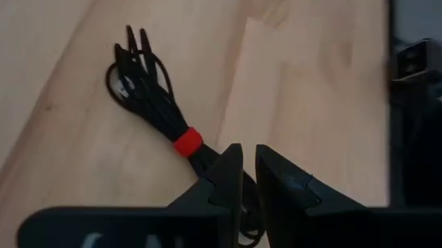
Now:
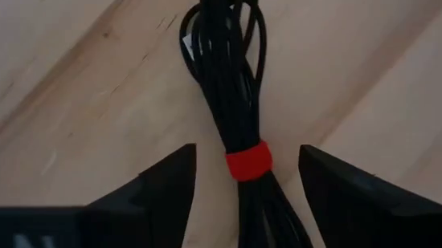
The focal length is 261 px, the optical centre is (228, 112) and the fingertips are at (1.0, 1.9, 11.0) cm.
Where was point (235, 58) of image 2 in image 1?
[152, 85]
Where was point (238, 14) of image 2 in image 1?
[140, 61]
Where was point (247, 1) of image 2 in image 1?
[141, 52]
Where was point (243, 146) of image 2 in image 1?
[180, 132]
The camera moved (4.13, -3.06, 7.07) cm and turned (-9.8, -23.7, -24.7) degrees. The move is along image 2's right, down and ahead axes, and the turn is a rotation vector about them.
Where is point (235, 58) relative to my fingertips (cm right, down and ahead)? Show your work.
Same point in image 1: (152, 85)
Lens distortion: small
With the camera's turn undone = (152, 85) rotated by (9.8, 23.7, 24.7) degrees = (287, 34)
Parallax in x = 287 - 235 = 52 px
Pixels from centre = 287 - 228 = 59 px
Depth = (focal length × move right - pixels from centre × move ahead) / parallax = (261 × 4.13 - 59 × 7.07) / 52 = (1077.93 - 417.13) / 52 = 660.8 / 52 = 12.7 cm
Right of the camera = (x - centre x) × depth / focal length = (235 - 228) × 12.7 / 261 = 0.3 cm
Down from the camera = (y - centre y) × depth / focal length = (58 - 112) × 12.7 / 261 = -2.6 cm
Offset = (right, down, depth) - fingertips = (0.3, -2.6, 12.7) - (1.0, 1.9, 11.0) = (-0.7, -4.5, 1.7) cm
If I closed now, would that point be between the fingertips? no
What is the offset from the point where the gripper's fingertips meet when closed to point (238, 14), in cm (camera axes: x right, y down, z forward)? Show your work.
Same point in image 1: (140, 61)
Lens distortion: small
With the camera's turn undone = (140, 61) rotated by (9.8, 23.7, 24.7) degrees = (286, 6)
Parallax in x = 286 - 238 = 48 px
Pixels from centre = 286 - 228 = 58 px
Depth = (focal length × move right - pixels from centre × move ahead) / parallax = (261 × 4.13 - 58 × 7.07) / 48 = (1077.93 - 410.06) / 48 = 667.87 / 48 = 13.9 cm
Right of the camera = (x - centre x) × depth / focal length = (238 - 228) × 13.9 / 261 = 0.5 cm
Down from the camera = (y - centre y) × depth / focal length = (14 - 112) × 13.9 / 261 = -5.2 cm
Offset = (right, down, depth) - fingertips = (0.5, -5.2, 13.9) - (1.0, 1.9, 11.0) = (-0.5, -7.1, 2.9) cm
If I closed now, would that point be between the fingertips? no
